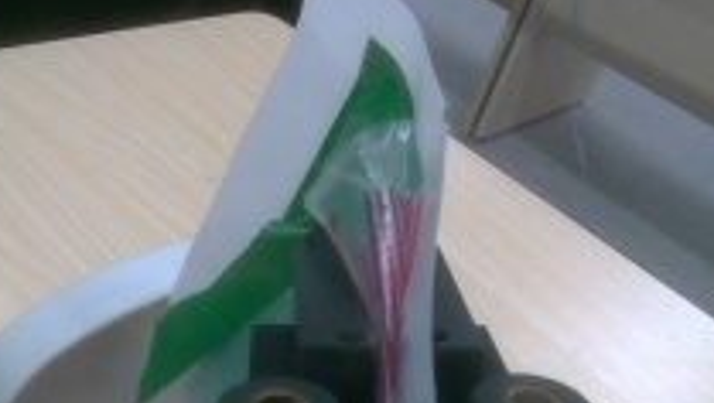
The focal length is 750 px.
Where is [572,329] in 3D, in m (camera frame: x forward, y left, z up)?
(0.441, -0.123, -0.075)

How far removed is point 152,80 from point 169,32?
78 millimetres

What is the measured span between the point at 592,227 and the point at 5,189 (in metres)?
1.58

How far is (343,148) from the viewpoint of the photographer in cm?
10.4

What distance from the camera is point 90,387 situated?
0.12m

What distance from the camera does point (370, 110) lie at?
0.334ft

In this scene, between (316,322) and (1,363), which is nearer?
(316,322)

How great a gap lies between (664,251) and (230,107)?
1516 millimetres

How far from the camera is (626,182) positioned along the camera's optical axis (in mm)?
2016

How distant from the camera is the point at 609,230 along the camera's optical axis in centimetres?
180.6

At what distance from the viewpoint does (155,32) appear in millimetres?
585

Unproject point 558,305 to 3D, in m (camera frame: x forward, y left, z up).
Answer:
(0.455, -0.119, -0.063)

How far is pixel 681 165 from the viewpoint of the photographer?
2.17 metres

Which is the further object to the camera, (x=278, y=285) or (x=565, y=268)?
(x=565, y=268)

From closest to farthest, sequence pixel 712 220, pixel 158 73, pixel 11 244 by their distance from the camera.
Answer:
pixel 11 244, pixel 158 73, pixel 712 220

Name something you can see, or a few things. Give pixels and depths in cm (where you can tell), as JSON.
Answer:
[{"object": "clear sachet", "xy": [387, 216]}, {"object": "white cup", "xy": [29, 401], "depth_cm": 11.6}]

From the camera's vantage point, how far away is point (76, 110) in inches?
18.69

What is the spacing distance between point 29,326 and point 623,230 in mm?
1837
